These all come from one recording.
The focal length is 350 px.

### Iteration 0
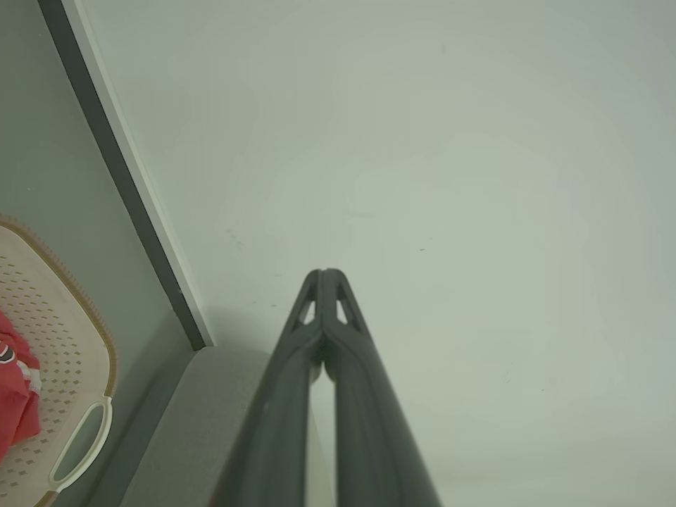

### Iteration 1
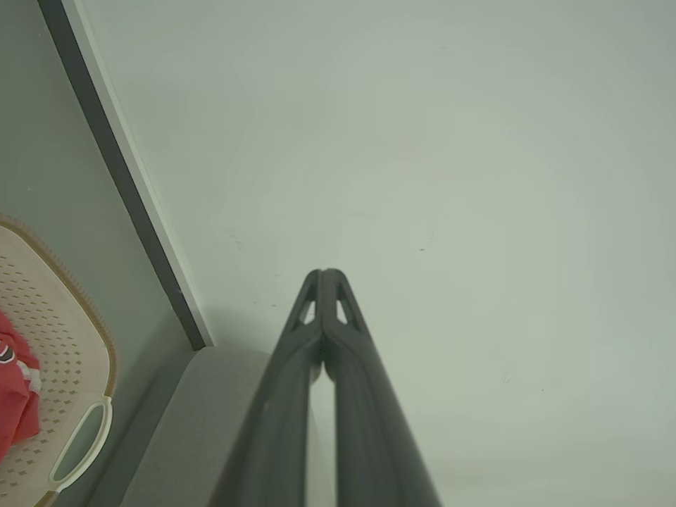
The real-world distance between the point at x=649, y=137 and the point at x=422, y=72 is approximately 37.2 centimeters.
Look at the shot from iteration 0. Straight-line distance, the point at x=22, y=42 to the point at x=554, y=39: 76.1 centimeters.
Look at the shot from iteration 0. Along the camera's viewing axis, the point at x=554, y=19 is 49.7 centimeters out.
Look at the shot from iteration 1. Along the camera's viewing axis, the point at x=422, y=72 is 57.0 centimeters out.
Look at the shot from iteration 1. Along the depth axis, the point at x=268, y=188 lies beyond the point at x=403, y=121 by 11.3 centimeters.
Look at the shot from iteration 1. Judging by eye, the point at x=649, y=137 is 54.8 centimeters from the camera.
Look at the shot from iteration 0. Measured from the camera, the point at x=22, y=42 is 44.9 centimeters away.
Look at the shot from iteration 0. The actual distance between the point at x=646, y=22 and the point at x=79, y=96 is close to 87.1 centimeters.
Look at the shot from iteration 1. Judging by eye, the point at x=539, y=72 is 53.5 centimeters from the camera.
